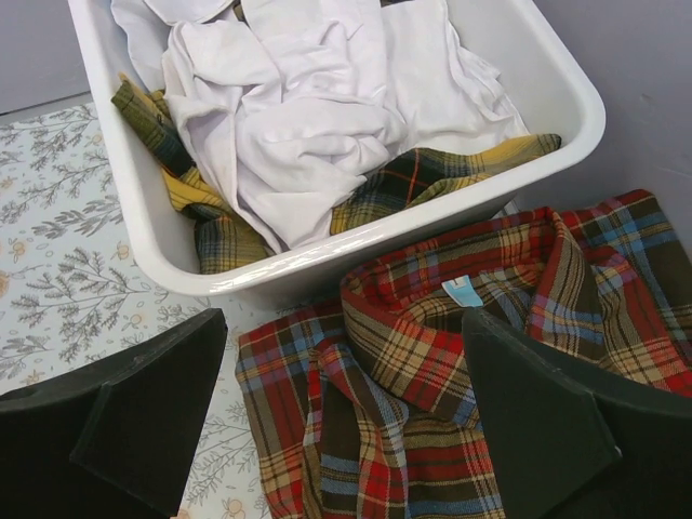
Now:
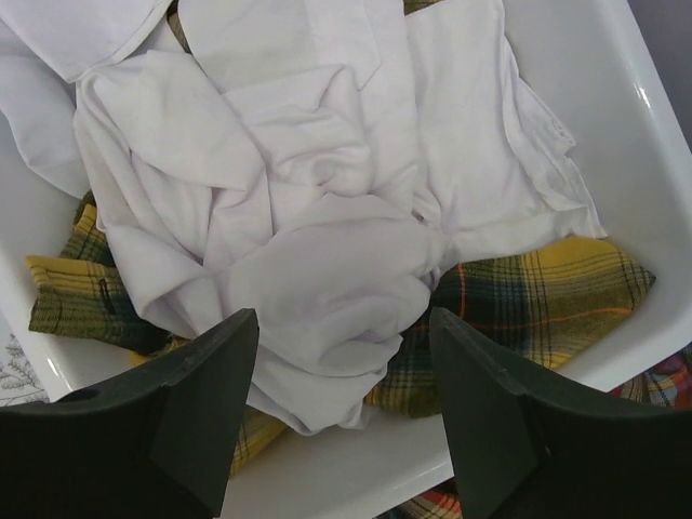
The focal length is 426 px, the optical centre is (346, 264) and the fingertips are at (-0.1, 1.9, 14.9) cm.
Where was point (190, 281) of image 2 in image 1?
[216, 114]
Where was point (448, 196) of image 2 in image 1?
[410, 113]
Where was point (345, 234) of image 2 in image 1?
[328, 104]
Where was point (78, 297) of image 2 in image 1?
[142, 104]
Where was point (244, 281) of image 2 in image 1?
[253, 121]
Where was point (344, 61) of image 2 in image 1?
[338, 19]
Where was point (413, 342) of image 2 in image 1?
[374, 182]
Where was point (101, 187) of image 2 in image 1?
[170, 82]
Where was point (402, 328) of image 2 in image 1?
[365, 168]
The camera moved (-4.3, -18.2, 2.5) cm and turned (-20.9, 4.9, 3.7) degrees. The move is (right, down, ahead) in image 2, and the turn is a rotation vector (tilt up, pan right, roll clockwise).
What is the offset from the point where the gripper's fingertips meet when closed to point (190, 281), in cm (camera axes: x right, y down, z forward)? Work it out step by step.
Match in image 1: (216, 114)
Lens distortion: small
Without the rotation = (216, 114) rotated by (20.9, -4.9, -3.7) degrees = (120, -94)
Disparity in y = -94 - 281 = -375 px
Pixels from centre = -94 - 264 = -358 px
Depth = (focal length * move down - pixels from centre * move ahead) / disparity = (426 * (-18.2) - (-358) * 2.5) / (-375) = (-7753.2 - (-895)) / (-375) = -6858.2 / (-375) = 18.3 cm
Right of the camera = (x - centre x) * depth / focal length = (190 - 346) * 18.3 / 426 = -6.7 cm
Down from the camera = (y - centre y) * depth / focal length = (281 - 264) * 18.3 / 426 = 0.7 cm
Offset = (right, down, depth) - fingertips = (-6.7, 0.7, 18.3) - (-0.1, 1.9, 14.9) = (-6.6, -1.2, 3.4) cm
Would closing now pinch that exact spot? no
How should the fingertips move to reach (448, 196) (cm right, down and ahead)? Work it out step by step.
Match in image 1: (410, 113)
Lens distortion: small
Without the rotation = (410, 113) rotated by (20.9, -4.9, -3.7) degrees = (366, -100)
Disparity in y = -100 - 196 = -296 px
Pixels from centre = -100 - 264 = -364 px
Depth = (focal length * move down - pixels from centre * move ahead) / disparity = (426 * (-18.2) - (-364) * 2.5) / (-296) = (-7753.2 - (-910)) / (-296) = -6843.2 / (-296) = 23.1 cm
Right of the camera = (x - centre x) * depth / focal length = (448 - 346) * 23.1 / 426 = 5.5 cm
Down from the camera = (y - centre y) * depth / focal length = (196 - 264) * 23.1 / 426 = -3.7 cm
Offset = (right, down, depth) - fingertips = (5.5, -3.7, 23.1) - (-0.1, 1.9, 14.9) = (5.6, -5.6, 8.2) cm
Would closing now pinch that exact spot? no
